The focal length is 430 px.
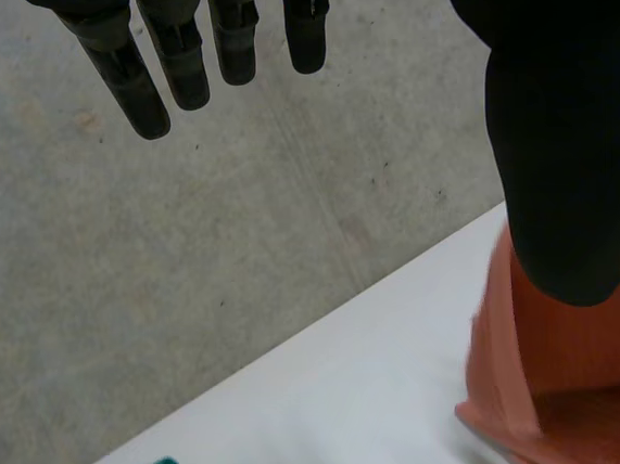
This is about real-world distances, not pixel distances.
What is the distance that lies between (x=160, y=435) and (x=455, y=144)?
668mm

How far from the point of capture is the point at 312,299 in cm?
67.9

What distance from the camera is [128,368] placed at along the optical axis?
1.924ft

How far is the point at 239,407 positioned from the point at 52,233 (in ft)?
1.07

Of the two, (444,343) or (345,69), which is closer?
(444,343)

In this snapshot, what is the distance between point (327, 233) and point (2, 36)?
0.50 meters

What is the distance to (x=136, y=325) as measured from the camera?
58.9 centimetres

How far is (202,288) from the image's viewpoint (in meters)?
0.62

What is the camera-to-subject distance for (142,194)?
590 millimetres

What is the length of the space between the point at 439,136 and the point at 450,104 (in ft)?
0.21

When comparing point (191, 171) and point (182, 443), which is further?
point (191, 171)

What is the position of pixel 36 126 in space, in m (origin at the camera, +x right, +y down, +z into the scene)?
(-0.347, -0.135, 0.544)

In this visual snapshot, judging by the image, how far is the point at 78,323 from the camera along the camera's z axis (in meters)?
0.56

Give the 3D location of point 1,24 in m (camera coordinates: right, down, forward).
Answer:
(-0.379, -0.256, 0.530)

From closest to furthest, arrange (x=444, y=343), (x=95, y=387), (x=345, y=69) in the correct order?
(x=444, y=343)
(x=95, y=387)
(x=345, y=69)

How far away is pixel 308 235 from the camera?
2.220 feet

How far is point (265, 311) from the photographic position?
65.3cm

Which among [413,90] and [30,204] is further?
[413,90]

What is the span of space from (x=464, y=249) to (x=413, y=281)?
0.348 ft

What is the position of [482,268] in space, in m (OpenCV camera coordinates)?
(0.248, 0.052, 0.605)

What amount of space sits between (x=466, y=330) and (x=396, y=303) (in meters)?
0.14

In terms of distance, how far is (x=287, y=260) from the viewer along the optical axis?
664mm

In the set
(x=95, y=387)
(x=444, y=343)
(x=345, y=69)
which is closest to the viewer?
(x=444, y=343)
